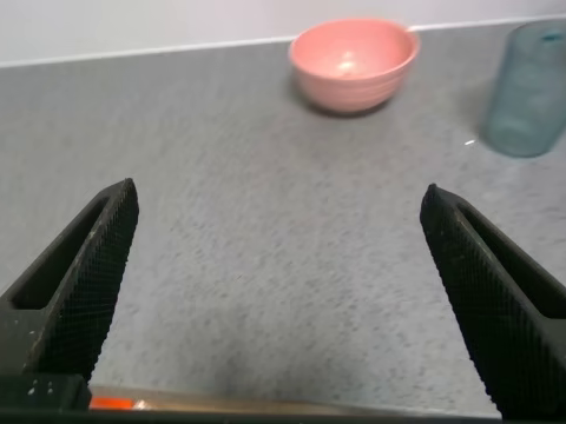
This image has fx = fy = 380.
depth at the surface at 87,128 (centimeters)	52.5
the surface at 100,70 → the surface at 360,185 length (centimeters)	51.2
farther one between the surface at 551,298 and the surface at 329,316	surface at 329,316
